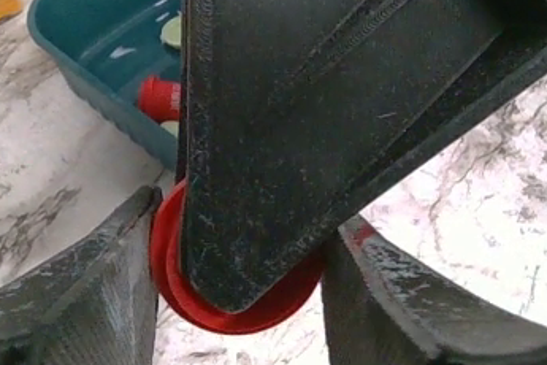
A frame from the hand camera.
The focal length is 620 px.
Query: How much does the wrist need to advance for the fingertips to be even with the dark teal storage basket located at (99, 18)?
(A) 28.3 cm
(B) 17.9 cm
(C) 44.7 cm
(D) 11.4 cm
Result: (A)
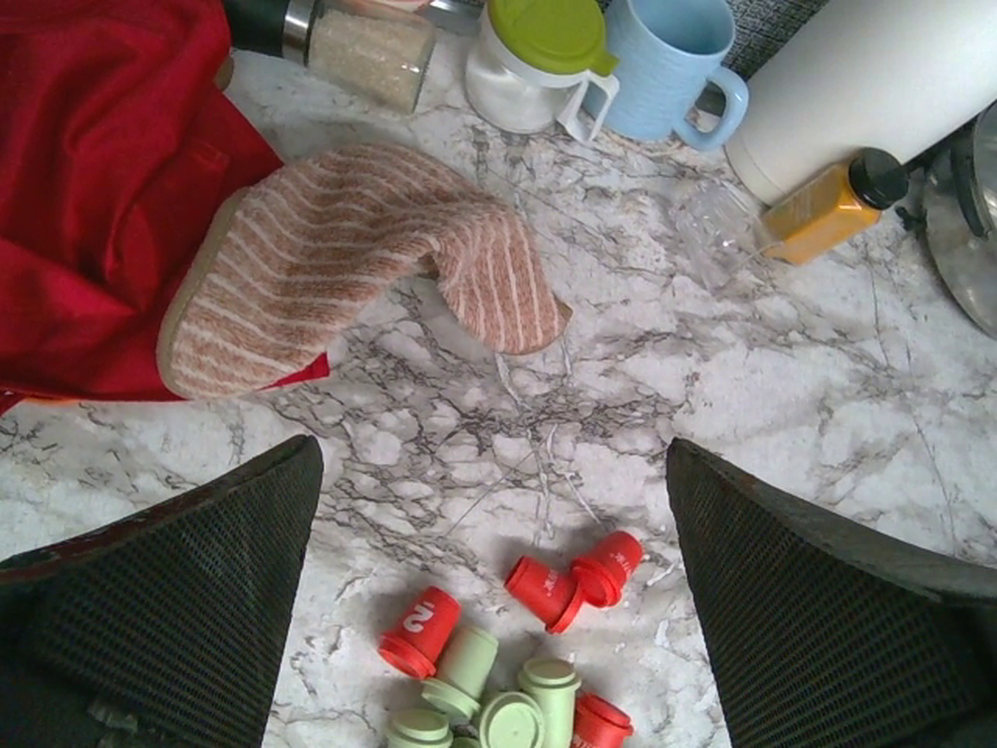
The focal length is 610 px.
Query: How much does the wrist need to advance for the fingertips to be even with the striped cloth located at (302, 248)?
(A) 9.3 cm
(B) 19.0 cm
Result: (B)
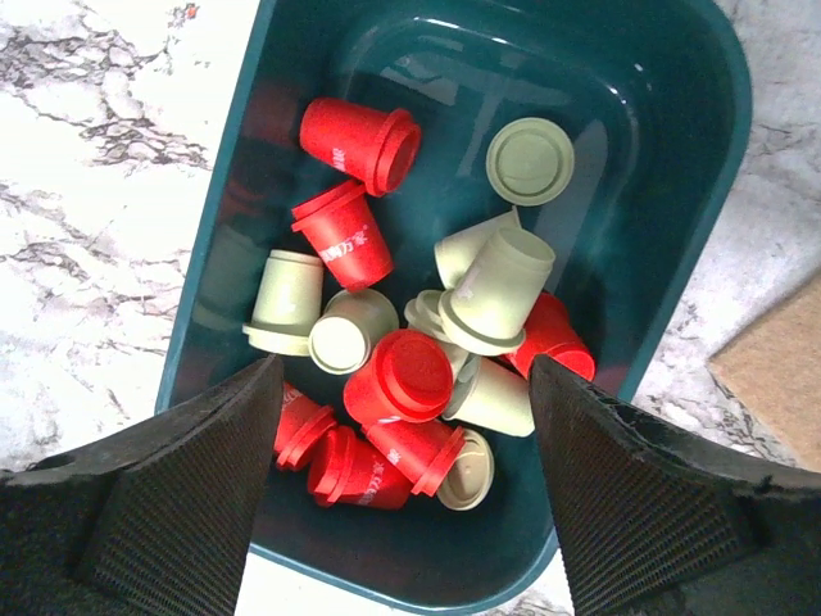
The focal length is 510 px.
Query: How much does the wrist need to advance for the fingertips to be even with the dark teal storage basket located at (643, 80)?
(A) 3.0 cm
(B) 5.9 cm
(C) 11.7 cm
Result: (C)
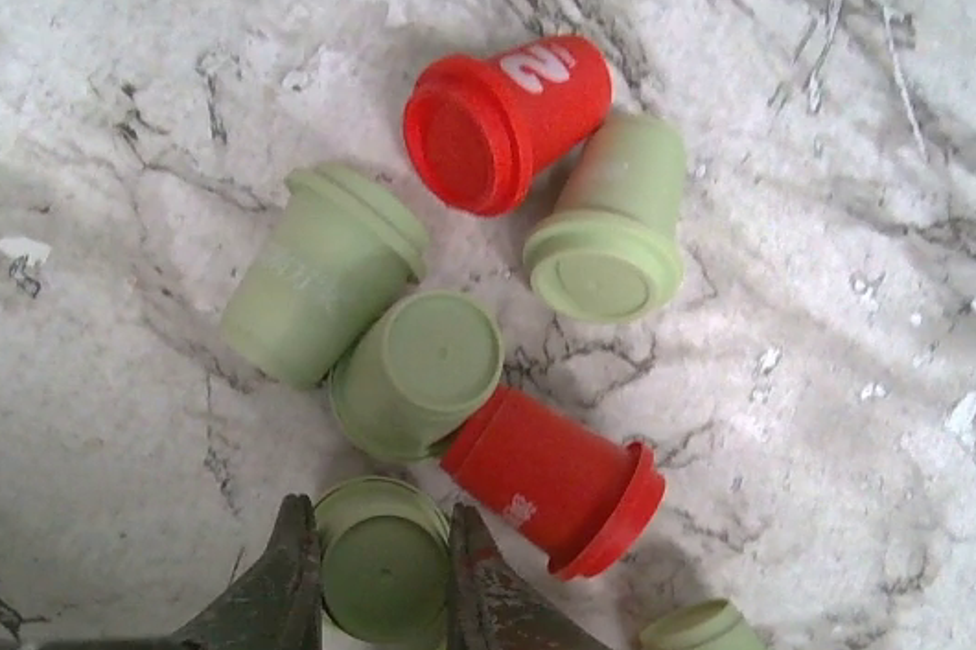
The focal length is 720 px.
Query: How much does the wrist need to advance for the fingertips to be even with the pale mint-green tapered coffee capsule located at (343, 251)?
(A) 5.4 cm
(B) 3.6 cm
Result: (B)
